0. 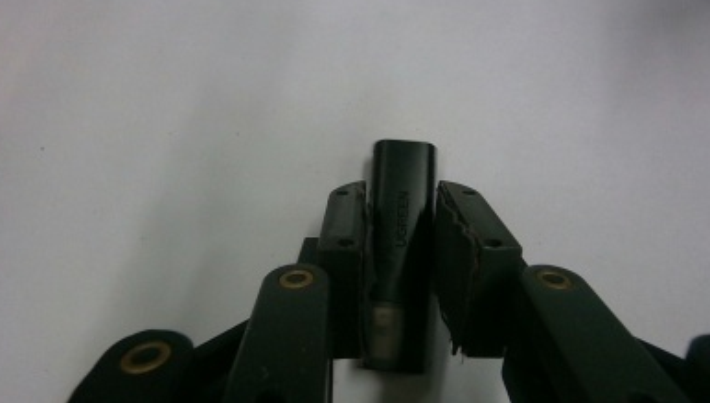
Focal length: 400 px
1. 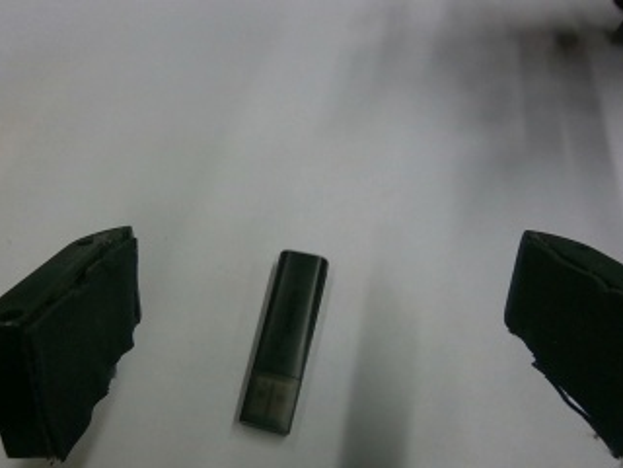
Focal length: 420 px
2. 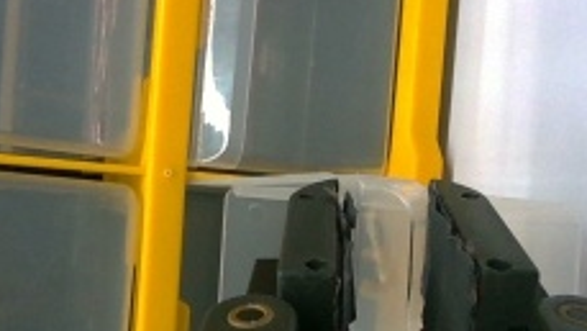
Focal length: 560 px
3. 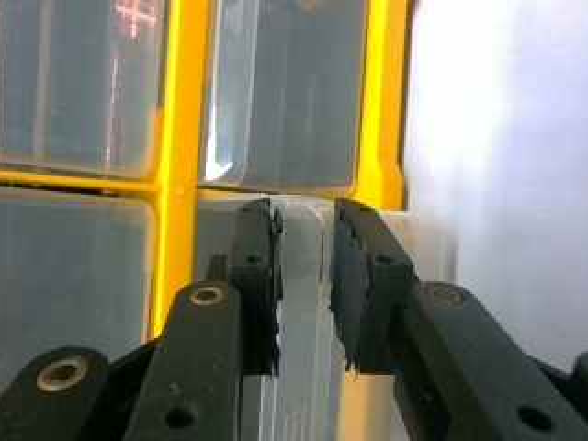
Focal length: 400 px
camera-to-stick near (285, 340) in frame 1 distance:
14 cm
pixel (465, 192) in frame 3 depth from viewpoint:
17 cm
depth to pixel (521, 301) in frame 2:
7 cm
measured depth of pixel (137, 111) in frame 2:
17 cm
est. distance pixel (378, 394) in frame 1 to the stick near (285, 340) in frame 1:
4 cm
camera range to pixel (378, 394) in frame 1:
14 cm
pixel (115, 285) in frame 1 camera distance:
8 cm
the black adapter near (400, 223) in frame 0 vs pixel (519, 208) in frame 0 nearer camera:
the black adapter near (400, 223) in frame 0
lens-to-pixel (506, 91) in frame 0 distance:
13 cm
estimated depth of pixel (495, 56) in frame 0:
14 cm
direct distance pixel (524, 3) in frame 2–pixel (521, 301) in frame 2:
15 cm
